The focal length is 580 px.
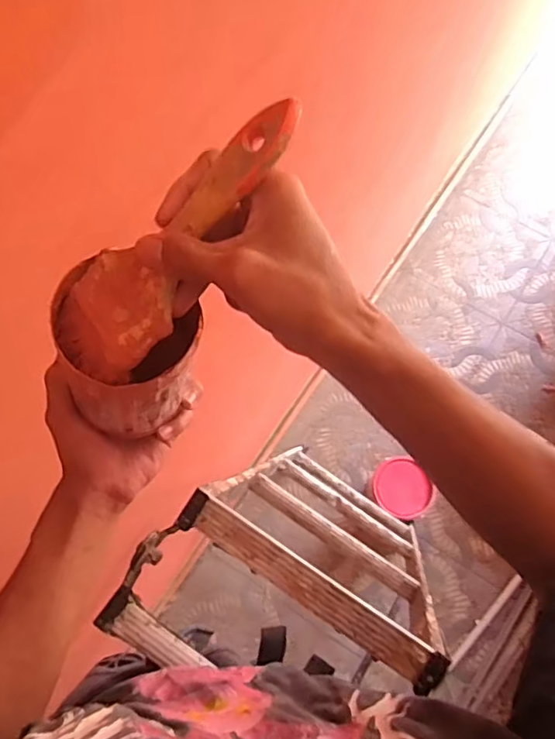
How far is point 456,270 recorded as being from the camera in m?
2.091

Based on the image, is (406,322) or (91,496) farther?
(406,322)

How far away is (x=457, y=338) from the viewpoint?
1.991 meters

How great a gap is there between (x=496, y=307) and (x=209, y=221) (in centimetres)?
191.6

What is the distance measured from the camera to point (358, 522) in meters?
1.224

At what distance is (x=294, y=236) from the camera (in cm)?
29.0

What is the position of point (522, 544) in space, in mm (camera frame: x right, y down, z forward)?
(154, 111, 367)

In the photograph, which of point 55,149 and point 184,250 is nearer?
point 184,250

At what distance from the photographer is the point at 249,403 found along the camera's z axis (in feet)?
5.904

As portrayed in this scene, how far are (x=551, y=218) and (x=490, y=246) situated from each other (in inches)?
8.93

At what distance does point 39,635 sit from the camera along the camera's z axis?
0.406 meters

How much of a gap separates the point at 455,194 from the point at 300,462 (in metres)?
1.222

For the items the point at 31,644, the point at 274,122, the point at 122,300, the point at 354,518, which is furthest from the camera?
the point at 354,518

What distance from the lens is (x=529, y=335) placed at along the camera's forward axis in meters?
1.973

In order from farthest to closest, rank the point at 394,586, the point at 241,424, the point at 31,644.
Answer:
1. the point at 241,424
2. the point at 394,586
3. the point at 31,644

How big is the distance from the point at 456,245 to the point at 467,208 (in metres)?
0.162

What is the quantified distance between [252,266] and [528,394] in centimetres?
172.4

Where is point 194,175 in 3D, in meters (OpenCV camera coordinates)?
(-0.044, -0.103, 0.310)

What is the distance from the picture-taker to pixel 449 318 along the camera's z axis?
6.619 feet

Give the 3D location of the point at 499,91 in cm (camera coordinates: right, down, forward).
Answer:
(71.5, -89.7, 187.9)

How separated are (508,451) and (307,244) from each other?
17.1 centimetres

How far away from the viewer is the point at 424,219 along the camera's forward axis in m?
2.141

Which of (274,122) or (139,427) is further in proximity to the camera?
(139,427)
